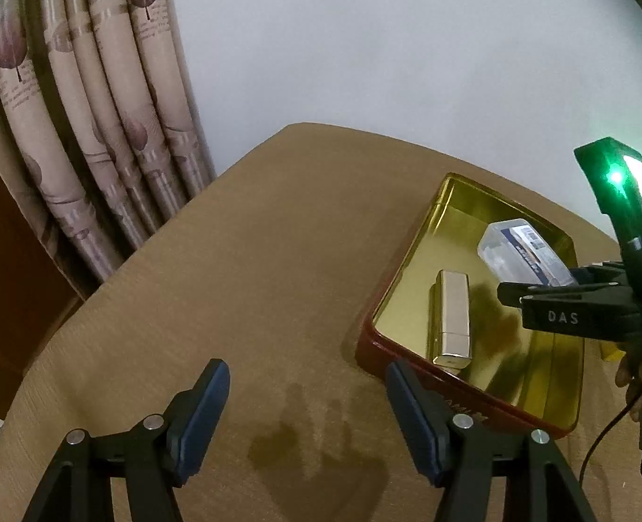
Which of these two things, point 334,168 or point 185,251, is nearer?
point 185,251

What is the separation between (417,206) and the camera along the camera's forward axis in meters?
0.339

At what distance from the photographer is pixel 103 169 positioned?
18.26 inches

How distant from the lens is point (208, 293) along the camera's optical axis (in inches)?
10.03

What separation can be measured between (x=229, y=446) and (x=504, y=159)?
1.649 feet

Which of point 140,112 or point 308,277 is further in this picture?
point 140,112

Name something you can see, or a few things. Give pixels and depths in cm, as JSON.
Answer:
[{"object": "tan table", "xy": [239, 274], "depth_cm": 27.0}]

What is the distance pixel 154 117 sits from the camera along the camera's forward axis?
1.702ft

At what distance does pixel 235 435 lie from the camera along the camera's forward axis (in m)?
0.174

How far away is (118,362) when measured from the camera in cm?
20.4

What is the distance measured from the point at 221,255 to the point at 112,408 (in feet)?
0.610

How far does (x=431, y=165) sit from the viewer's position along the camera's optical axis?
0.407m

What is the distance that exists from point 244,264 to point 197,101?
1.750 feet

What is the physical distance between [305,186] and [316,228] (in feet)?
0.268

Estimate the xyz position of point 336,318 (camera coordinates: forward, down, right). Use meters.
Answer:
(0.239, 0.048, 0.013)

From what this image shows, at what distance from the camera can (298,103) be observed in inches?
18.92

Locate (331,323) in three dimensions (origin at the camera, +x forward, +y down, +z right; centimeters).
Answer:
(23.6, 5.2, 0.9)

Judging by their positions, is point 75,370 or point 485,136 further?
point 485,136
